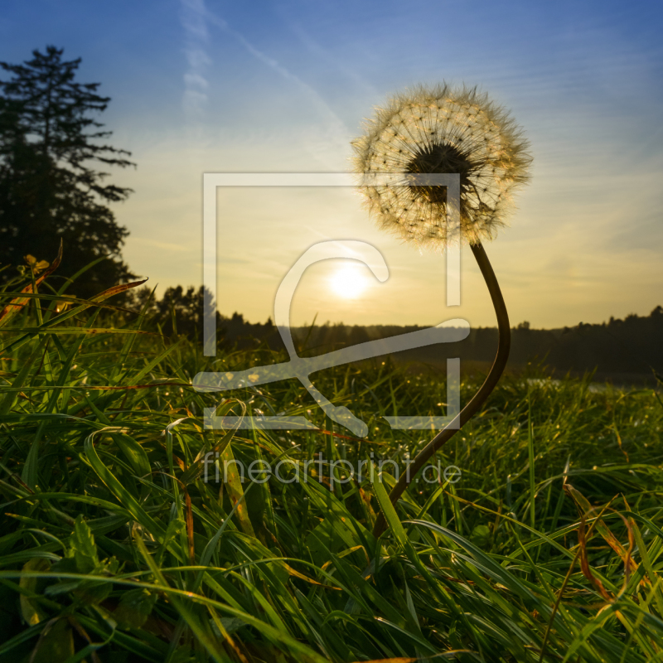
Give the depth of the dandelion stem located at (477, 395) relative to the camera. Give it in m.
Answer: The camera is 0.171 meters from the dandelion stem located at (477, 395).
